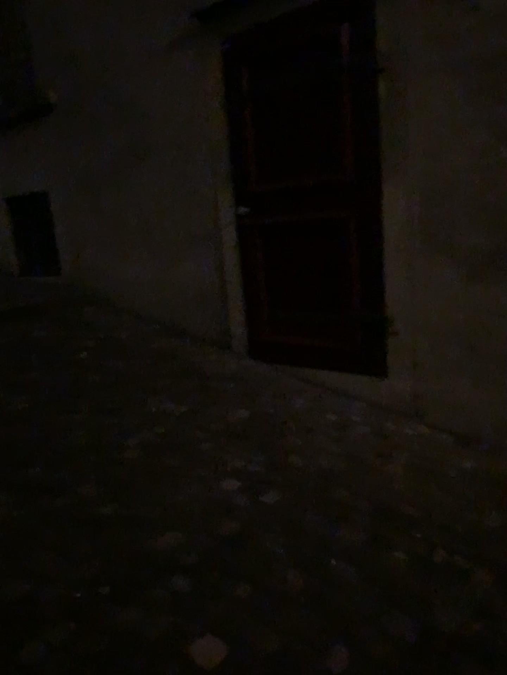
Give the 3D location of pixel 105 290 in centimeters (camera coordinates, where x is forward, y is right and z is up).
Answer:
(457, -122, 33)

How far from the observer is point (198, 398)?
3.07m

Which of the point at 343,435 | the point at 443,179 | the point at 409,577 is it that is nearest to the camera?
the point at 409,577

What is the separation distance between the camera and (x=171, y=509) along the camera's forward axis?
6.87ft

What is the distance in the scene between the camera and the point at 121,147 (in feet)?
13.3

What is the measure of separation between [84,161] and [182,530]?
334 centimetres

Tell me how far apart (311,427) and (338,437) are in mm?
155

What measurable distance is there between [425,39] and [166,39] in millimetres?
1782

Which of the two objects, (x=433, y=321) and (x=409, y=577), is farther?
(x=433, y=321)

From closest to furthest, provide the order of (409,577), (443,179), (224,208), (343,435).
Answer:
(409,577) → (443,179) → (343,435) → (224,208)

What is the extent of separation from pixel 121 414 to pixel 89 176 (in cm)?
236

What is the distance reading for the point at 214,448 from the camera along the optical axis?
2584 mm

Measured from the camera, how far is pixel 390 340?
2.96m

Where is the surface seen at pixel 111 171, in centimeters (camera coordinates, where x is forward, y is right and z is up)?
(420, -108, 121)

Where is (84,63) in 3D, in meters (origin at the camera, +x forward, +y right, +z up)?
(4.14, -1.26, 2.01)

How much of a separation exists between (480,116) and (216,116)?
1610mm

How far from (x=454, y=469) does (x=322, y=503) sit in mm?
701

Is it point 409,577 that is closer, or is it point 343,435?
point 409,577

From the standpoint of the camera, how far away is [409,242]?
2.79m

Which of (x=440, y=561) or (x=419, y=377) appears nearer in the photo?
(x=440, y=561)

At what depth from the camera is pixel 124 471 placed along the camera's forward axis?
2.31 meters

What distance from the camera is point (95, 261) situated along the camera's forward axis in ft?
15.0

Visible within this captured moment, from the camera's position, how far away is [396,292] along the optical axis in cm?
289
